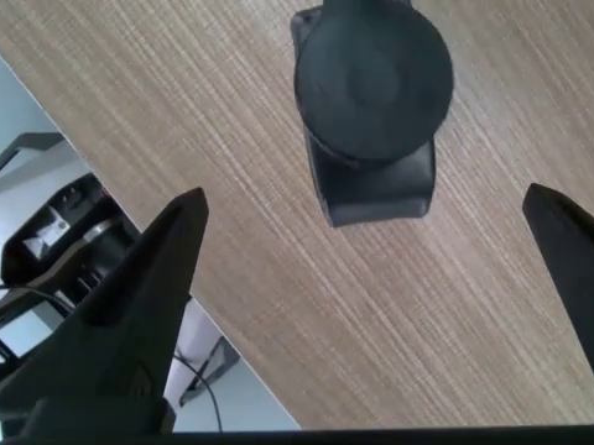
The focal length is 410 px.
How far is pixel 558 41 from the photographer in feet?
0.65

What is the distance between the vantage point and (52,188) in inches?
31.54

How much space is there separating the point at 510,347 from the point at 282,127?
17.3 centimetres

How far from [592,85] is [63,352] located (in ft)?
0.83

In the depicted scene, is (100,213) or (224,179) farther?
(100,213)

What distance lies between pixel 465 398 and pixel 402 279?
0.08 m

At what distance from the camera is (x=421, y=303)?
8.50 inches

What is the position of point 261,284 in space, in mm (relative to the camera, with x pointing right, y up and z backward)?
(-19, -34, -223)

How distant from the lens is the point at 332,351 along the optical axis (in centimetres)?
22.4

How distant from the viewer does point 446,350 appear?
218mm

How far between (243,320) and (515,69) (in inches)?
7.82

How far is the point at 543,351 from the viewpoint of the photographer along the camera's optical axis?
213mm

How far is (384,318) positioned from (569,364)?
0.357ft

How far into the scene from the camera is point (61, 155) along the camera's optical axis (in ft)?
2.60

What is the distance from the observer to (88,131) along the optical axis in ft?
0.73

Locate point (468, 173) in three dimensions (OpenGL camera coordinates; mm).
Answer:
(91, 26, -208)

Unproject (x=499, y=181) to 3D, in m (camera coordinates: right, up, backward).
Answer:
(0.108, 0.022, -0.207)

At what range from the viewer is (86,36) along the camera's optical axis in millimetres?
218

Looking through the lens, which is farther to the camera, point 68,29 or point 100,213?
point 100,213

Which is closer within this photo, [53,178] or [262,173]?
[262,173]
